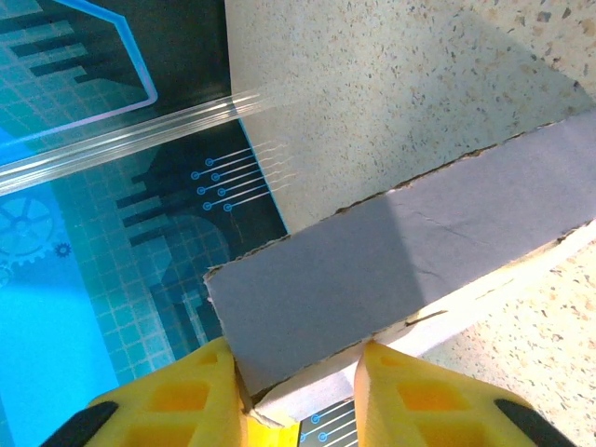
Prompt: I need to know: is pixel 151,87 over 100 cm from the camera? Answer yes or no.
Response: no

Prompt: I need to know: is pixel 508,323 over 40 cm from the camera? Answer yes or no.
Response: no

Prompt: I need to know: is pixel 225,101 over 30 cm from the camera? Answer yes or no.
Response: yes

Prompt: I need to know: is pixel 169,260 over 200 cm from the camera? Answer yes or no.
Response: no

